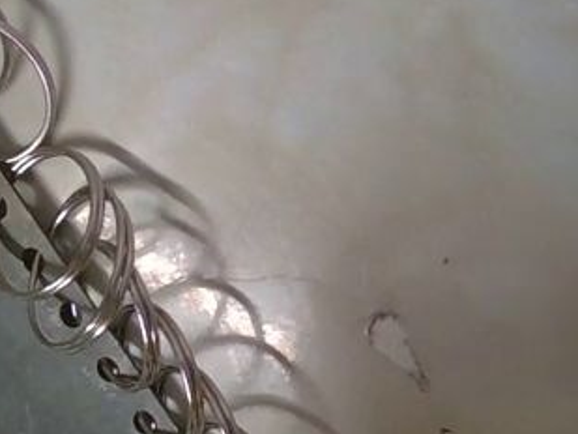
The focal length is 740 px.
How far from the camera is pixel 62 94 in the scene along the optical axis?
0.109 m

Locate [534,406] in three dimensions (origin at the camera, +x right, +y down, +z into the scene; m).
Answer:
(0.032, 0.025, 0.094)

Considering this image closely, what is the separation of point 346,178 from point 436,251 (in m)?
0.015

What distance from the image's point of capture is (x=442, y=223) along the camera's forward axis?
94mm

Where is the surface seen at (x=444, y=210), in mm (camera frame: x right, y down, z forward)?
(20, -1, 94)

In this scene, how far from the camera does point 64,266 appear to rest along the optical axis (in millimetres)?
112

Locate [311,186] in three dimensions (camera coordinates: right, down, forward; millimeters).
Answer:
(3, -4, 99)

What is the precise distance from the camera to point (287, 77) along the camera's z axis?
0.098m

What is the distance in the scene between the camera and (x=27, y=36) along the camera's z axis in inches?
4.33

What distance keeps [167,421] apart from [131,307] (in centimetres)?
1.9

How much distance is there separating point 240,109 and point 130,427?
5.3 centimetres

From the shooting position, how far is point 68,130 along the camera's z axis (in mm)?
110

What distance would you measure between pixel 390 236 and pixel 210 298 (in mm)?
28

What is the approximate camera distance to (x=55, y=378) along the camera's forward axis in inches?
4.64

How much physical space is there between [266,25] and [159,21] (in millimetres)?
15

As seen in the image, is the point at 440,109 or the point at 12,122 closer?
the point at 440,109

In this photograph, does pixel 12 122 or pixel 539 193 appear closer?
pixel 539 193

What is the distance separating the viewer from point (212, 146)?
103 mm

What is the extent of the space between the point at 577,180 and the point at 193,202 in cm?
5.1

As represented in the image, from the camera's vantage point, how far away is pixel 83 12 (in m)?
0.106

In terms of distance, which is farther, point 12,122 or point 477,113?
point 12,122
